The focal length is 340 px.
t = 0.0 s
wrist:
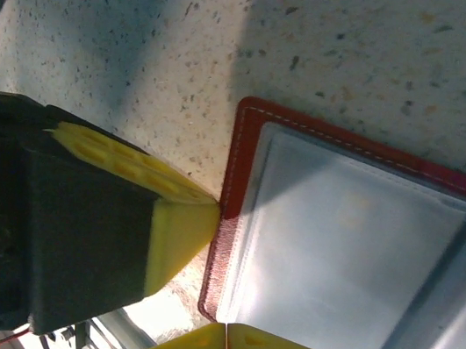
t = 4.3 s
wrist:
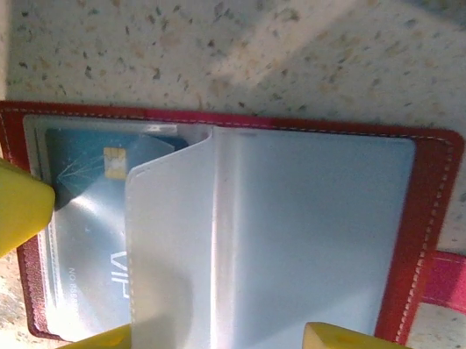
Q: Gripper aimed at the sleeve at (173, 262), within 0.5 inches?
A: no
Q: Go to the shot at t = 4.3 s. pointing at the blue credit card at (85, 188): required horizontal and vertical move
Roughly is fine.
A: 2 inches left, then 1 inch up
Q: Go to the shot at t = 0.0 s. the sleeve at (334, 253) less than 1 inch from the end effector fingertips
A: no
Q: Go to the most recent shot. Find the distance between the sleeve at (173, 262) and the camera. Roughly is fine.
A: approximately 4 inches
